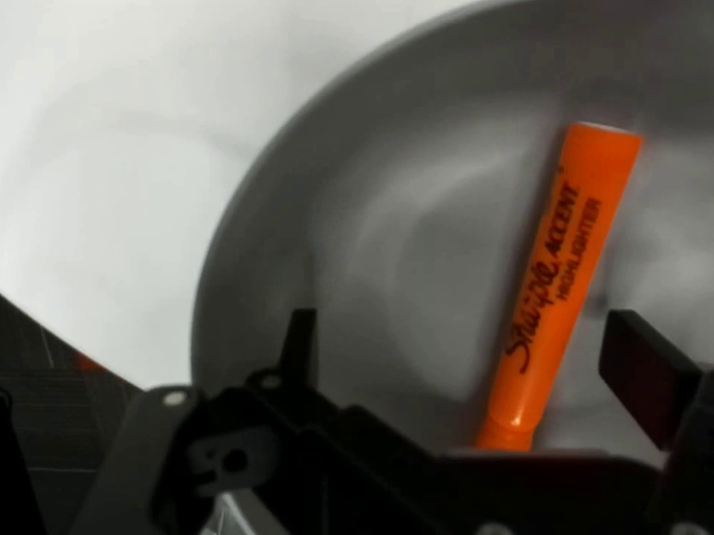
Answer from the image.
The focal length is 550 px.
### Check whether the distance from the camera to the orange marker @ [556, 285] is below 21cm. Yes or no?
yes

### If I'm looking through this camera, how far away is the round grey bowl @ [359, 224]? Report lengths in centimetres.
15.8

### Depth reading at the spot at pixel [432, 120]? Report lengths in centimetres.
13.9

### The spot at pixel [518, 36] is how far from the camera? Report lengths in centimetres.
10.8

